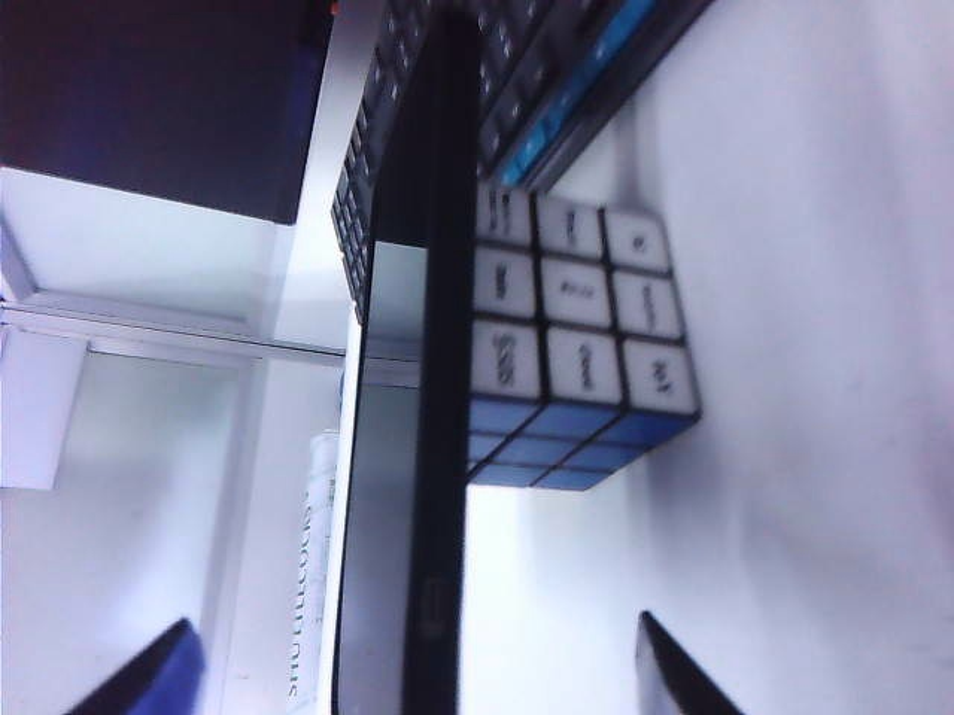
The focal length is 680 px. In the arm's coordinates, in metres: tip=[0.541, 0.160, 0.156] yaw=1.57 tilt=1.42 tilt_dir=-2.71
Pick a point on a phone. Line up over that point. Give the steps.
Phone: pixel (430, 374)
Where the gripper would land: (836, 658)
Error right in the image ≈ 0.003 m
Error up in the image ≈ 0.038 m
Image right, in the arm's axes = (cos(yaw), sin(yaw)) = (cos(1.57), sin(1.57)) = (0.001, 1.000)
Image up, in the arm's axes = (-sin(yaw), cos(yaw)) = (-1.000, 0.001)
Move = error right · image right + error up · image up = 0.003 · (0.001, 1.000) + 0.038 · (-1.000, 0.001) = (-0.038, 0.003) m
New position = tip + move = (0.541, 0.160) + (-0.038, 0.003) = (0.503, 0.163) m
Distance to move = √((-0.038)² + 0.003²) = 0.038 m
Lined up to begin with (within 0.02 m)? 0.038 ≥ 0.02, so no
